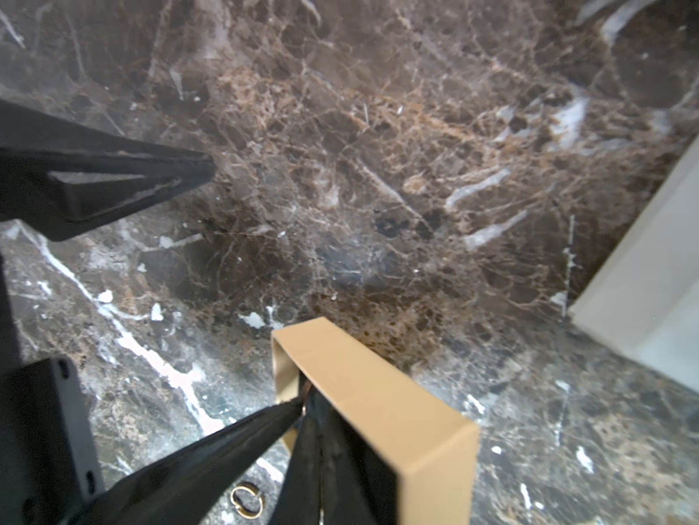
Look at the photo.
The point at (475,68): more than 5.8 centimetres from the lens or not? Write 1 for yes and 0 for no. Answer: 1
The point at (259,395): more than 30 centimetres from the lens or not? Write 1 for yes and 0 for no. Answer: 0
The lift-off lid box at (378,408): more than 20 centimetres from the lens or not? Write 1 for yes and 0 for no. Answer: 0
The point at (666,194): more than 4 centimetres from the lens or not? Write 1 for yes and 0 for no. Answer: 1
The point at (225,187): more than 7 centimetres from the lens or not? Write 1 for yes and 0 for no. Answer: 1
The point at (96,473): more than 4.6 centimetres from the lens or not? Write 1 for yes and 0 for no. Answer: 1
